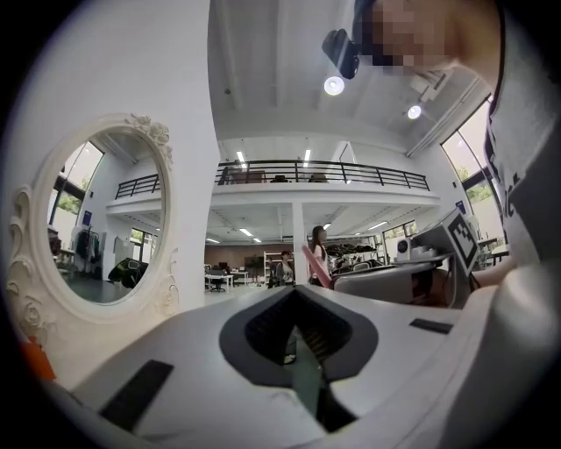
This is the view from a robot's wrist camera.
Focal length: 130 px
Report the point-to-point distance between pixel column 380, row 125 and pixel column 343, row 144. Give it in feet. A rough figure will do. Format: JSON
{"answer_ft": 6}

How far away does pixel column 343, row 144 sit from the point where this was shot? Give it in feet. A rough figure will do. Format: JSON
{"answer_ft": 14}

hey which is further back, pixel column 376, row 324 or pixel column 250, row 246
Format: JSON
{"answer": "pixel column 250, row 246"}

